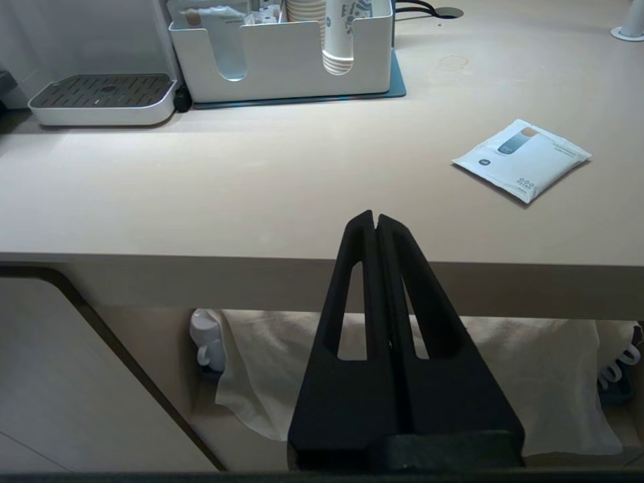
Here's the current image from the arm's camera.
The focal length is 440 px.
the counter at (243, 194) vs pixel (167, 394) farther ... Pixel (167, 394).
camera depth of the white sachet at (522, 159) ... 483mm.
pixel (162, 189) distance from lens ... 502mm.
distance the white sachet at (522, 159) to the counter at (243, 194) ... 313mm.
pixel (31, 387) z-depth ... 702mm.
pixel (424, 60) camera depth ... 676mm.
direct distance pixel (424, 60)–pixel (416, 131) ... 199mm.
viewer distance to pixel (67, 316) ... 526mm.
